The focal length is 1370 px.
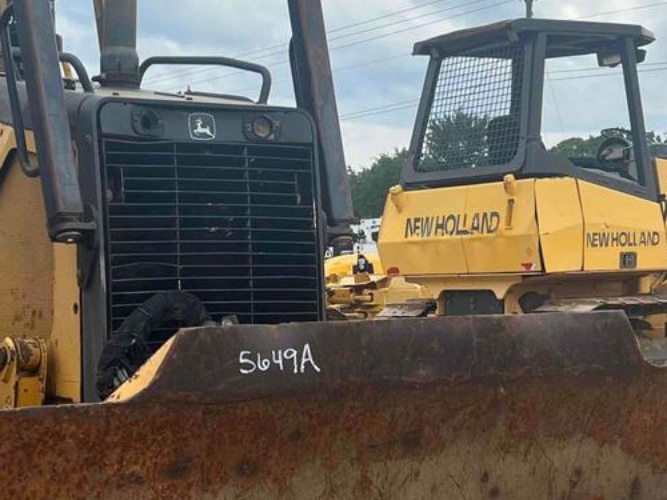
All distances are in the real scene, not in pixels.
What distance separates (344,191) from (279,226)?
11.0 inches

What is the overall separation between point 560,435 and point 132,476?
1.33 meters

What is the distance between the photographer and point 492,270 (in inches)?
397

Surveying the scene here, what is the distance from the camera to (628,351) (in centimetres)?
408

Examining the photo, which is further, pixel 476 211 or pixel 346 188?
pixel 476 211

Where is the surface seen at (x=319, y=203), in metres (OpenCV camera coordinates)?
(-0.05, -0.15, 4.44)

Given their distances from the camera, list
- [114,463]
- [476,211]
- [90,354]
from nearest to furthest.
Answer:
[114,463], [90,354], [476,211]

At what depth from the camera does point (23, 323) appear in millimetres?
4330

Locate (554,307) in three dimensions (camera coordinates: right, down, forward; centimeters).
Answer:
(154, 41, 977)

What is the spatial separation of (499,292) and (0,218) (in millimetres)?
6198

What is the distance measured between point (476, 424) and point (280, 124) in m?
1.17

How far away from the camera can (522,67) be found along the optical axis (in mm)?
10339

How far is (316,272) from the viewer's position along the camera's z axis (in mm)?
4411

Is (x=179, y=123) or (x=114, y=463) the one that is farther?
(x=179, y=123)

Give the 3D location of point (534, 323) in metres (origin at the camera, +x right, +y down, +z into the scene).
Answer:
(0.56, 0.21, 3.89)

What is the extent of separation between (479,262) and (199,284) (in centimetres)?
615

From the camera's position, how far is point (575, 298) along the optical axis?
10166 millimetres

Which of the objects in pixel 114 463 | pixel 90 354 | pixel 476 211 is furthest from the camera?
pixel 476 211

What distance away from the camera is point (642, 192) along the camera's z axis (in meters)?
10.4

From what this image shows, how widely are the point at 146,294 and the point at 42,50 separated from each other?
30.4 inches

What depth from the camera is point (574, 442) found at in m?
4.04

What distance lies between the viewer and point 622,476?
4.14 meters

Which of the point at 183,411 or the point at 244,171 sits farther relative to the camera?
the point at 244,171
